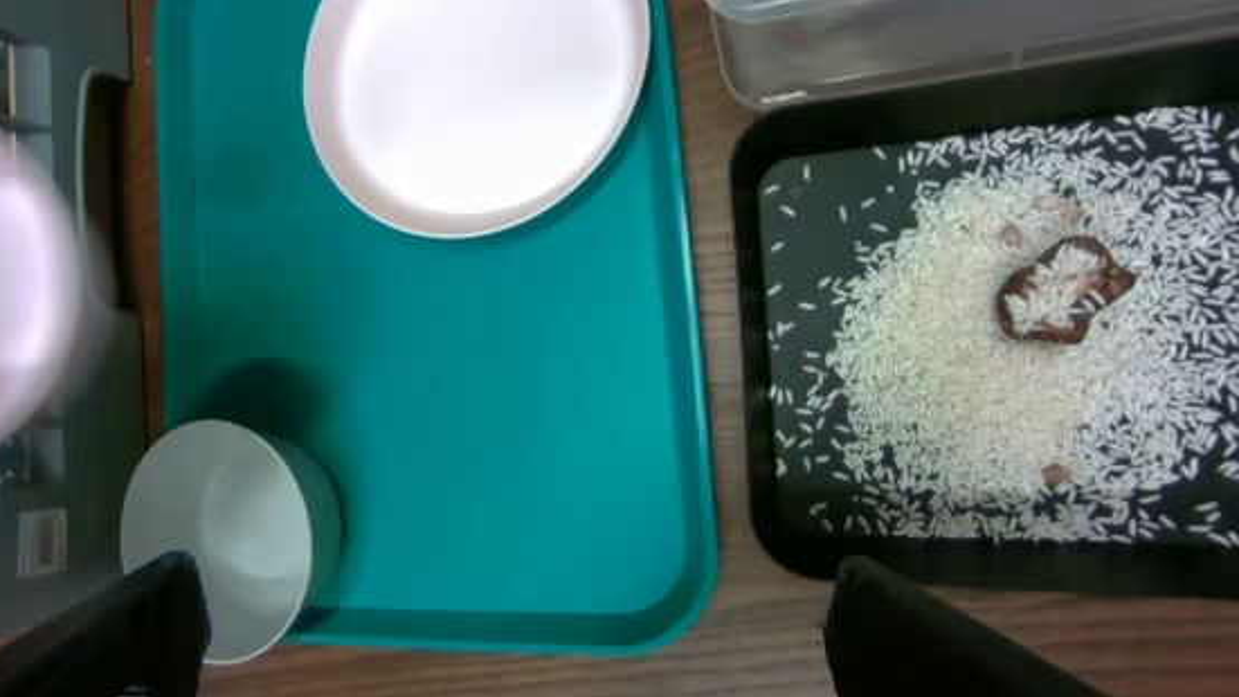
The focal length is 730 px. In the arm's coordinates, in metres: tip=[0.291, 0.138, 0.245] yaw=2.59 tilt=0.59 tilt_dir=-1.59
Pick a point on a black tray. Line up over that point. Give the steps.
Black tray: pixel (1091, 91)
Spot straight below the gripper: (691, 441)
Error right in the image ≈ 0.157 m
Error up in the image ≈ 0.141 m
Image right, in the arm's axes = (cos(yaw), sin(yaw)) = (cos(2.59), sin(2.59)) = (-0.852, 0.524)
Image up, in the arm's axes = (-sin(yaw), cos(yaw)) = (-0.524, -0.852)
Move = error right * image right + error up * image up = 0.157 * (-0.852, 0.524) + 0.141 * (-0.524, -0.852) = (-0.208, -0.038) m
New position = tip + move = (0.291, 0.138) + (-0.208, -0.038) = (0.083, 0.100) m
Distance to move = sqrt((-0.208)^2 + (-0.038)^2) = 0.211 m
Lined up before moving (within 0.02 m)? 0.211 >= 0.02, so no
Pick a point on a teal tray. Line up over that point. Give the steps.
Teal tray: pixel (477, 367)
Spot straight below the gripper: (691, 441)
Error right in the image ≈ -0.106 m
Error up in the image ≈ 0.035 m
Image right, in the arm's axes = (cos(yaw), sin(yaw)) = (cos(2.59), sin(2.59)) = (-0.852, 0.524)
Image up, in the arm's axes = (-sin(yaw), cos(yaw)) = (-0.524, -0.852)
Move = error right * image right + error up * image up = -0.106 * (-0.852, 0.524) + 0.035 * (-0.524, -0.852) = (0.072, -0.085) m
New position = tip + move = (0.291, 0.138) + (0.072, -0.085) = (0.363, 0.053) m
Distance to move = sqrt(0.072^2 + (-0.085)^2) = 0.111 m
Lined up before moving (within 0.02 m)? 0.111 >= 0.02, so no
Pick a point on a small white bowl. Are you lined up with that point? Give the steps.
Small white bowl: pixel (232, 500)
Spot straight below the gripper: (691, 441)
Error right in the image ≈ -0.253 m
Error up in the image ≈ -0.041 m
Image right, in the arm's axes = (cos(yaw), sin(yaw)) = (cos(2.59), sin(2.59)) = (-0.852, 0.524)
Image up, in the arm's axes = (-sin(yaw), cos(yaw)) = (-0.524, -0.852)
Move = error right * image right + error up * image up = -0.253 * (-0.852, 0.524) + (-0.041) * (-0.524, -0.852) = (0.237, -0.098) m
New position = tip + move = (0.291, 0.138) + (0.237, -0.098) = (0.528, 0.040) m
Distance to move = sqrt(0.237^2 + (-0.098)^2) = 0.256 m
Lined up (within 0.02 m)? 0.256 >= 0.02, so no
